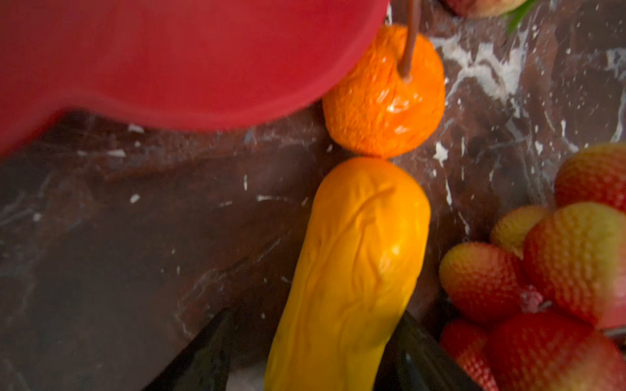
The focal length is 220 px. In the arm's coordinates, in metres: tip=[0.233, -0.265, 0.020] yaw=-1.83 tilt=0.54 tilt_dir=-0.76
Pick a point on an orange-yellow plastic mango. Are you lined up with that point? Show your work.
Orange-yellow plastic mango: at (352, 264)
Going straight down, the gripper lands at: (310, 321)
Gap right in the picture ≈ 0.008 m
Gap up in the picture ≈ 0.029 m
Picture right, in the arm's axes = (cos(yaw), sin(yaw)) = (cos(-1.83), sin(-1.83)) = (-0.256, -0.967)
Picture up, in the arm's axes = (-sin(yaw), cos(yaw)) = (0.967, -0.256)
Move = gap right × picture right + gap up × picture up = 0.008 × (-0.256, -0.967) + 0.029 × (0.967, -0.256) = (0.026, -0.015) m
New position = tip + move = (0.233, -0.265) + (0.026, -0.015) = (0.259, -0.280) m
Distance to move = √(0.026² + (-0.015)²) = 0.030 m
Lined up (within 0.02 m)? 0.030 ≥ 0.02, so no
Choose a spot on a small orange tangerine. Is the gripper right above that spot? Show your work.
Small orange tangerine: at (382, 98)
Going straight down, the gripper lands at: (310, 321)
Gap right in the picture ≈ 0.019 m
Gap up in the picture ≈ 0.082 m
Picture right, in the arm's axes = (cos(yaw), sin(yaw)) = (cos(-1.83), sin(-1.83)) = (-0.256, -0.967)
Picture up, in the arm's axes = (-sin(yaw), cos(yaw)) = (0.967, -0.256)
Move = gap right × picture right + gap up × picture up = 0.019 × (-0.256, -0.967) + 0.082 × (0.967, -0.256) = (0.074, -0.039) m
New position = tip + move = (0.233, -0.265) + (0.074, -0.039) = (0.307, -0.304) m
Distance to move = √(0.074² + (-0.039)²) = 0.084 m
Lined up (within 0.02 m)? 0.084 ≥ 0.02, so no
